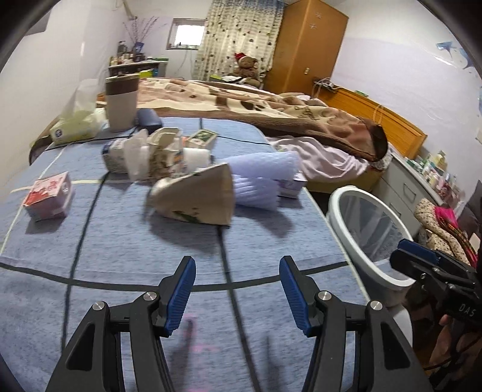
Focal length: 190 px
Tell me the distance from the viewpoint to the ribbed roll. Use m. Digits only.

0.226

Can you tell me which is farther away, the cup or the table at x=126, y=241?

cup

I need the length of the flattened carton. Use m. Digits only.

0.092

